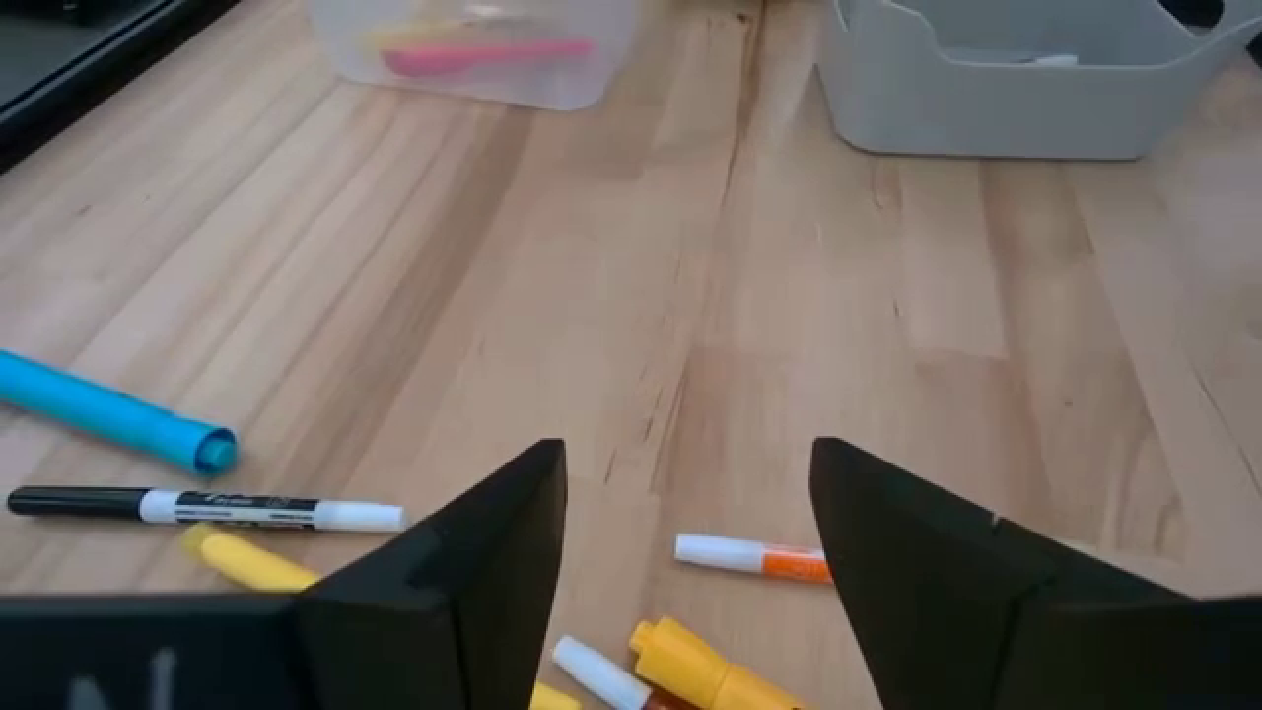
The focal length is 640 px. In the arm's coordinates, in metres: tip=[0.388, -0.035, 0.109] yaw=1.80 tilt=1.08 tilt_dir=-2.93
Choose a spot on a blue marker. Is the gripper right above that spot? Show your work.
Blue marker: at (119, 417)
Spot straight below the gripper: (664, 655)
Gap right in the image ~ -0.196 m
Gap up in the image ~ 0.079 m
Image right, in the arm's axes = (cos(yaw), sin(yaw)) = (cos(1.80), sin(1.80)) = (-0.227, 0.974)
Image up, in the arm's axes = (-sin(yaw), cos(yaw)) = (-0.974, -0.227)
Move = gap right * image right + gap up * image up = -0.196 * (-0.227, 0.974) + 0.079 * (-0.974, -0.227) = (-0.032, -0.209) m
New position = tip + move = (0.388, -0.035) + (-0.032, -0.209) = (0.356, -0.244) m
Distance to move = sqrt((-0.032)**2 + (-0.209)**2) = 0.211 m
Lined up (within 0.02 m)? 0.211 >= 0.02, so no
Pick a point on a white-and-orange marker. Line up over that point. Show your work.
White-and-orange marker: at (750, 559)
Spot straight below the gripper: (664, 655)
Gap right in the image ~ 0.029 m
Gap up in the image ~ 0.032 m
Image right, in the arm's axes = (cos(yaw), sin(yaw)) = (cos(1.80), sin(1.80)) = (-0.227, 0.974)
Image up, in the arm's axes = (-sin(yaw), cos(yaw)) = (-0.974, -0.227)
Move = gap right * image right + gap up * image up = 0.029 * (-0.227, 0.974) + 0.032 * (-0.974, -0.227) = (-0.038, 0.021) m
New position = tip + move = (0.388, -0.035) + (-0.038, 0.021) = (0.350, -0.014) m
Distance to move = sqrt((-0.038)**2 + 0.021**2) = 0.043 m
Lined up before the move (within 0.02 m)? 0.043 >= 0.02, so no
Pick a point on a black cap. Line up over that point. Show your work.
Black cap: at (79, 503)
Spot straight below the gripper: (664, 655)
Gap right in the image ~ -0.198 m
Gap up in the image ~ 0.048 m
Image right, in the arm's axes = (cos(yaw), sin(yaw)) = (cos(1.80), sin(1.80)) = (-0.227, 0.974)
Image up, in the arm's axes = (-sin(yaw), cos(yaw)) = (-0.974, -0.227)
Move = gap right * image right + gap up * image up = -0.198 * (-0.227, 0.974) + 0.048 * (-0.974, -0.227) = (-0.002, -0.204) m
New position = tip + move = (0.388, -0.035) + (-0.002, -0.204) = (0.386, -0.239) m
Distance to move = sqrt((-0.002)**2 + (-0.204)**2) = 0.204 m
Lined up before the move (within 0.02 m)? 0.204 >= 0.02, so no
